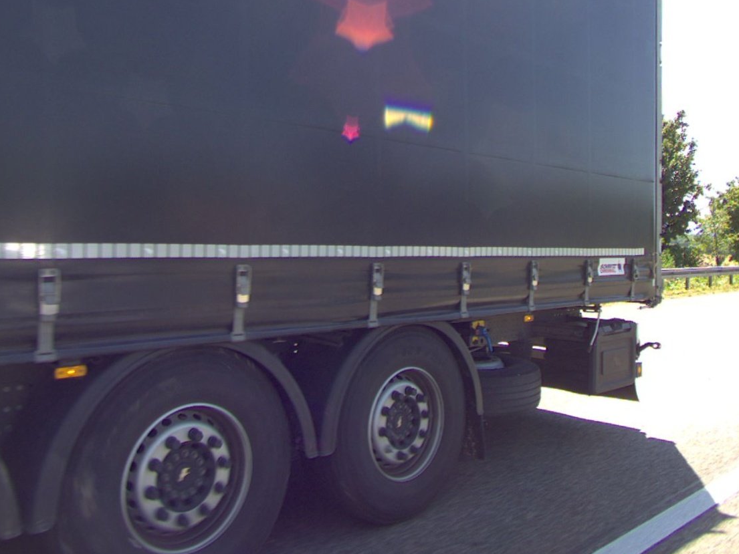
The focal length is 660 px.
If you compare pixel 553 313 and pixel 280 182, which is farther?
pixel 553 313

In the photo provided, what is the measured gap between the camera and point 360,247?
3.09 meters

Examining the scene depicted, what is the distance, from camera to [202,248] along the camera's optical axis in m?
2.50

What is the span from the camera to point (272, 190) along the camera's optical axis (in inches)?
112

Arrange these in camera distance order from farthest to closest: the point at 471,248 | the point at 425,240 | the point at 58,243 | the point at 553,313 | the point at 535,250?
1. the point at 553,313
2. the point at 535,250
3. the point at 471,248
4. the point at 425,240
5. the point at 58,243

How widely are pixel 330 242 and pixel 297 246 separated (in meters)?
0.19

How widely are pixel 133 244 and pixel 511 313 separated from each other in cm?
287

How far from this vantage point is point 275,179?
9.36 ft

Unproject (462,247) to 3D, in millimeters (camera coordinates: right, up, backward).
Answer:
(492, 154, -3595)

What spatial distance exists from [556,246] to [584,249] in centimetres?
36

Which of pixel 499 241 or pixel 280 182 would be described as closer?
pixel 280 182

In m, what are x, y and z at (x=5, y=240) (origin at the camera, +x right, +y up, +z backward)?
(-1.14, 0.11, -2.01)

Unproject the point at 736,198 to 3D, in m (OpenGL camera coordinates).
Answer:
(22.32, 4.68, -41.64)

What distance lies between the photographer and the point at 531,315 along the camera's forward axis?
5.28 m

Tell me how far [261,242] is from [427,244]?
40.9 inches

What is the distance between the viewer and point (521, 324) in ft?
17.0

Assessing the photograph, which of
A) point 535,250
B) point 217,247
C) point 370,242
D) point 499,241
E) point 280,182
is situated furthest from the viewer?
point 535,250

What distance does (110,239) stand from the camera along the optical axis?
229cm

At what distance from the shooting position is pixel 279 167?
287cm

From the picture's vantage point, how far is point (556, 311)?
18.1ft

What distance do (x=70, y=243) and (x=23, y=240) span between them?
0.50ft

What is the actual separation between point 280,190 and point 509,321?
264 cm

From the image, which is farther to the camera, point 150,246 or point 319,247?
point 319,247
